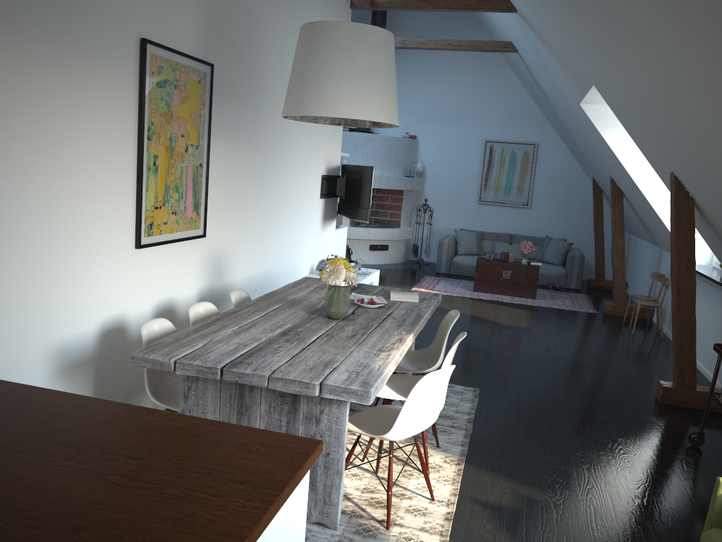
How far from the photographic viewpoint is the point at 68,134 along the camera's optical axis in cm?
302

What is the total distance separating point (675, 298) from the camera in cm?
498

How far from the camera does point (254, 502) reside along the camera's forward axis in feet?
4.72

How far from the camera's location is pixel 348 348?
3.20 metres

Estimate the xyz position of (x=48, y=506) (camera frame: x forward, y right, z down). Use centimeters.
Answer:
(136, -68, 51)

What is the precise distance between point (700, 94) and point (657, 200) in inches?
156

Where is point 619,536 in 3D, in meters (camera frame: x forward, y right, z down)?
(3.10, 1.28, 1.32)

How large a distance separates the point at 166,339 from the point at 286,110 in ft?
4.65

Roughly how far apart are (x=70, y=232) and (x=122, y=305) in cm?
63

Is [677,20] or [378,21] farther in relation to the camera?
[378,21]

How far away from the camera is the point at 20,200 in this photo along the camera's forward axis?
9.13 feet

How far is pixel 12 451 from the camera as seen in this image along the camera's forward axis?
1586 millimetres

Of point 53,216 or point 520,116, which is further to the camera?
point 520,116

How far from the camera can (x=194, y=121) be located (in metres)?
4.09

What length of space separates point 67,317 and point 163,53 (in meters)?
1.62

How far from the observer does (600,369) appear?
593 cm

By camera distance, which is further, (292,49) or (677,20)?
(292,49)

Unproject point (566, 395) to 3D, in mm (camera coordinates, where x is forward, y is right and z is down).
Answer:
(5115, 1681, 1018)

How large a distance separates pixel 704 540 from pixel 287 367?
1822mm

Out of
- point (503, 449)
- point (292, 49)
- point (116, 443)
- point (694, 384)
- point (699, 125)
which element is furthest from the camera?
point (292, 49)

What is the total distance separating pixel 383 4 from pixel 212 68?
3.48m

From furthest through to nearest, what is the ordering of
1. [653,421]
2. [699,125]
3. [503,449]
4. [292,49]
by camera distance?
[292,49]
[653,421]
[503,449]
[699,125]

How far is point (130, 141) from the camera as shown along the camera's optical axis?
3503mm
